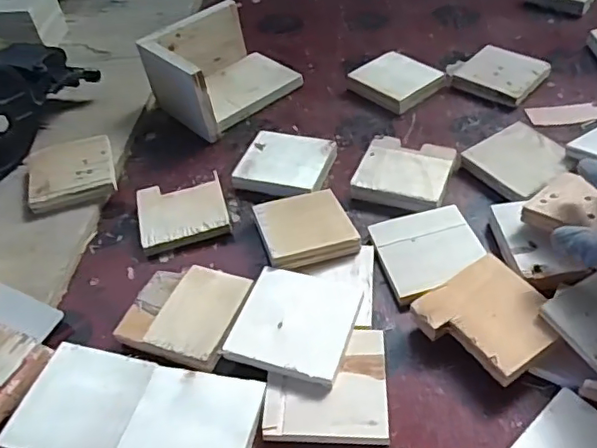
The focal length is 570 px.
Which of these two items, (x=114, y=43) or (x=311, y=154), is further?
(x=114, y=43)

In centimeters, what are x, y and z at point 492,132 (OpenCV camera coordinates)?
(21.9, -10.3, 63.7)

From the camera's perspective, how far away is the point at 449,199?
57.3 cm

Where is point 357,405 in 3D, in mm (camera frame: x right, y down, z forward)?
(43, 132, 416)

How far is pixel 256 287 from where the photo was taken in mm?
491

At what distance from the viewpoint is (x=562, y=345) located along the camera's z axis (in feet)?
1.376

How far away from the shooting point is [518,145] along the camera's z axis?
59.5cm

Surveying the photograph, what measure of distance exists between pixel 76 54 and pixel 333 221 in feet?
1.720

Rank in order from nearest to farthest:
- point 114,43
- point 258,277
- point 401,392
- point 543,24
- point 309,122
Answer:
point 401,392 → point 258,277 → point 309,122 → point 543,24 → point 114,43

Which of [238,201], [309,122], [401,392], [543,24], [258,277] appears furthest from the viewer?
[543,24]

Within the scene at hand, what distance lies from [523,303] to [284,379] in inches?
7.69

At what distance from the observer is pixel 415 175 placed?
0.572 meters

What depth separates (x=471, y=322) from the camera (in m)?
0.435

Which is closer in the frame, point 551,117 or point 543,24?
point 551,117

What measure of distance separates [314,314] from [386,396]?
8.6cm

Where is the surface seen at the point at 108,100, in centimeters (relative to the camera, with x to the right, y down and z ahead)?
(-25.0, -16.3, 76.7)

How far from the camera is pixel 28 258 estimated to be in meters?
0.567

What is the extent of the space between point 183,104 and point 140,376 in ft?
1.130

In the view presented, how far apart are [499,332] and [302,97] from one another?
415mm

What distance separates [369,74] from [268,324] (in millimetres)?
388

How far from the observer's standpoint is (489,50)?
0.735 metres

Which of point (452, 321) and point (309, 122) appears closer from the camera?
point (452, 321)

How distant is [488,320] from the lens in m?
0.435
